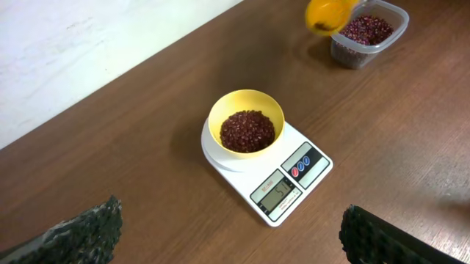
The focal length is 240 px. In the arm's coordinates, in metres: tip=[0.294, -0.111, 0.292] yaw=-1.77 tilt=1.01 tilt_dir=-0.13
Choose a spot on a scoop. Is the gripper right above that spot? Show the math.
Scoop: at (328, 15)
Spot straight below the gripper: (254, 261)
Error right in the picture ≈ 0.133 m
Error up in the picture ≈ 0.333 m
Picture right, in the arm's axes = (cos(yaw), sin(yaw)) = (cos(-1.77), sin(-1.77)) = (-0.198, -0.980)
Picture up, in the arm's axes = (-sin(yaw), cos(yaw)) = (0.980, -0.198)
Move = error right * picture right + error up * picture up = 0.133 * (-0.198, -0.980) + 0.333 * (0.980, -0.198) = (0.300, -0.196) m
Goal = tip + move = (0.294, -0.111) + (0.300, -0.196) = (0.594, -0.307) m
Distance to move = sqrt(0.300^2 + (-0.196)^2) = 0.358 m
Lined up (within 0.02 m)? 0.358 >= 0.02, so no
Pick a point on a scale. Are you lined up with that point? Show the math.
Scale: at (275, 182)
Spot straight below the gripper: (254, 261)
Error right in the picture ≈ 0.039 m
Error up in the picture ≈ 0.112 m
Picture right, in the arm's axes = (cos(yaw), sin(yaw)) = (cos(-1.77), sin(-1.77)) = (-0.198, -0.980)
Picture up, in the arm's axes = (-sin(yaw), cos(yaw)) = (0.980, -0.198)
Move = error right * picture right + error up * picture up = 0.039 * (-0.198, -0.980) + 0.112 * (0.980, -0.198) = (0.102, -0.060) m
Goal = tip + move = (0.294, -0.111) + (0.102, -0.060) = (0.396, -0.171) m
Distance to move = sqrt(0.102^2 + (-0.060)^2) = 0.118 m
Lined up (within 0.02 m)? 0.118 >= 0.02, so no
